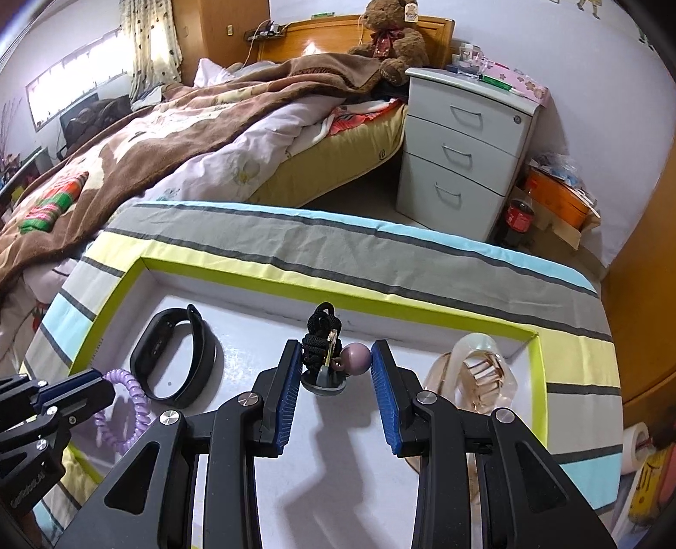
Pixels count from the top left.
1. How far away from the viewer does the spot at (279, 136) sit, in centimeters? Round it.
53
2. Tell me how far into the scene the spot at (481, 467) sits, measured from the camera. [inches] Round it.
2
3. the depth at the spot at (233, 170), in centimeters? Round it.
46
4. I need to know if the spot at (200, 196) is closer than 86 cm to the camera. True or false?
true
